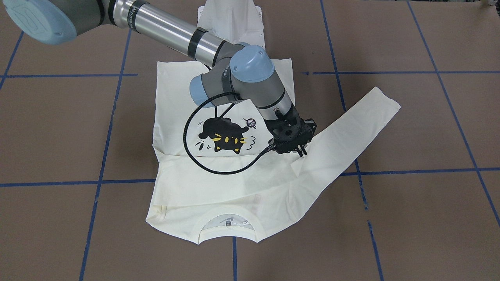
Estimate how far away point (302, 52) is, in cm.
106.1
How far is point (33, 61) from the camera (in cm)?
97.3
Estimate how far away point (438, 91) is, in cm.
101.0
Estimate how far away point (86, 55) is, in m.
1.007
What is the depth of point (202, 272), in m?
0.723
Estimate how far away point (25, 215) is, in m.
0.760
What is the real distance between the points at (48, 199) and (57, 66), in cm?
49.1
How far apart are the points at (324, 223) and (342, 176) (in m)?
0.163
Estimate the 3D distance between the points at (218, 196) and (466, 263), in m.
0.729
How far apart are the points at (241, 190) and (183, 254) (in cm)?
23.8
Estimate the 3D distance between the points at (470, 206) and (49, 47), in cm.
154.8
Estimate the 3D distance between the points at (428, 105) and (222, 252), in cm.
88.3
